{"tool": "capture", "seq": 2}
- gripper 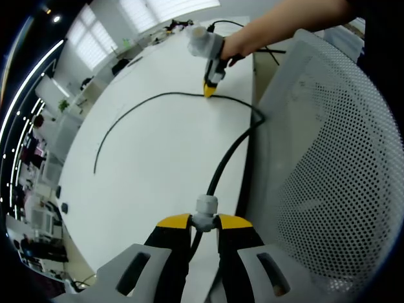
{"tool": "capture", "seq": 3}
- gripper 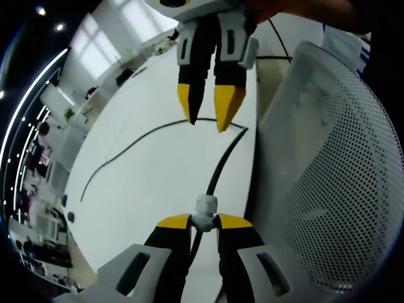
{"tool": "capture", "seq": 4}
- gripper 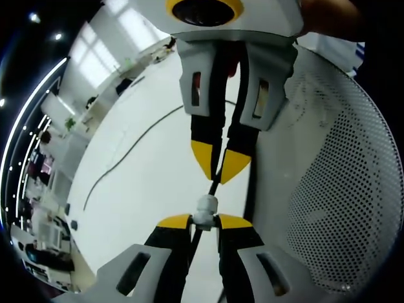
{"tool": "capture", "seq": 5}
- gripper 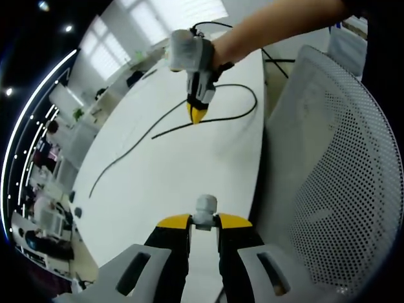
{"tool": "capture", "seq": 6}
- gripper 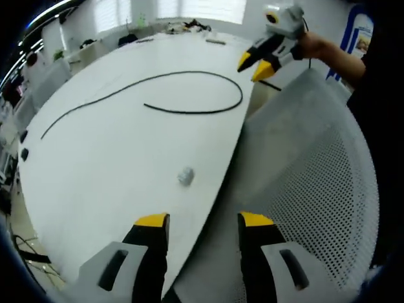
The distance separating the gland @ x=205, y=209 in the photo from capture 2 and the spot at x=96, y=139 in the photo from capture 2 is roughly sixty-six centimetres.
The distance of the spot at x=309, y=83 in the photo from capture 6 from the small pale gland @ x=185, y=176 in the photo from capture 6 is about thirty-one centimetres.
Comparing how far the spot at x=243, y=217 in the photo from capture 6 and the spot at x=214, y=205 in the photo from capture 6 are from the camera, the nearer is the spot at x=243, y=217 in the photo from capture 6.
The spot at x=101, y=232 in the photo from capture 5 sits thirty-five centimetres from the camera.
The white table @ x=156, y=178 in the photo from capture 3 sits thirty-four centimetres from the camera.
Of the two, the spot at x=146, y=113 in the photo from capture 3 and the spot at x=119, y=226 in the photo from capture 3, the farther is the spot at x=146, y=113 in the photo from capture 3.
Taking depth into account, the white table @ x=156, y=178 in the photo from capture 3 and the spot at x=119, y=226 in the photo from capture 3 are twenty centimetres apart.
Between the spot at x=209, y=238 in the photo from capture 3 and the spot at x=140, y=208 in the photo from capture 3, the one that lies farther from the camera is the spot at x=140, y=208 in the photo from capture 3.
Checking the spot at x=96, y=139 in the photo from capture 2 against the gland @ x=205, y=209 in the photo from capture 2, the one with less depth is the gland @ x=205, y=209 in the photo from capture 2.
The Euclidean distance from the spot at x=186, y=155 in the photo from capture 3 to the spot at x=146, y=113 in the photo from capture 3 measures thirty-two centimetres.
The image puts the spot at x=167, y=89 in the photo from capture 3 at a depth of fifty-seven centimetres.
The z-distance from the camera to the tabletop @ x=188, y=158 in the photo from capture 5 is thirty-seven centimetres.
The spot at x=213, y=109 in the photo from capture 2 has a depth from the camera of thirty-five centimetres.
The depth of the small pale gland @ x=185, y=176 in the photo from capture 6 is twenty-six centimetres.
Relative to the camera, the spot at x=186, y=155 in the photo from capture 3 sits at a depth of thirty-five centimetres.
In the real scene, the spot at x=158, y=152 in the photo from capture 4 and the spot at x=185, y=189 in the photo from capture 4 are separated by sixteen centimetres, point to point.
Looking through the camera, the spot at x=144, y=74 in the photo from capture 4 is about one hundred eleven centimetres away.
